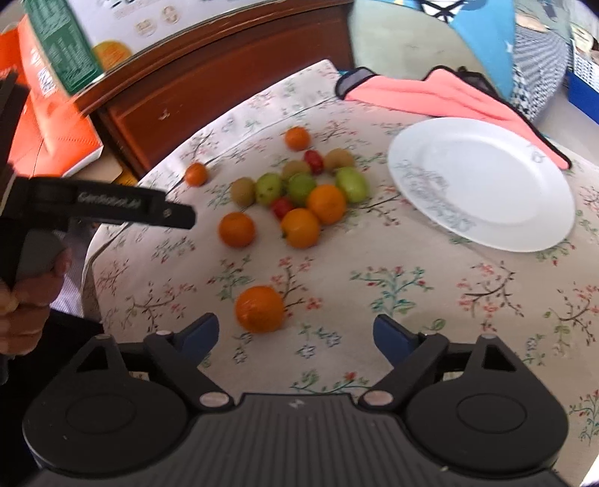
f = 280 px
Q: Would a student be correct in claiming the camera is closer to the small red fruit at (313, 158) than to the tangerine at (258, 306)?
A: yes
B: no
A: B
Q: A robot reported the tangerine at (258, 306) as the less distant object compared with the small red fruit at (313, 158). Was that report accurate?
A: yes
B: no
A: A
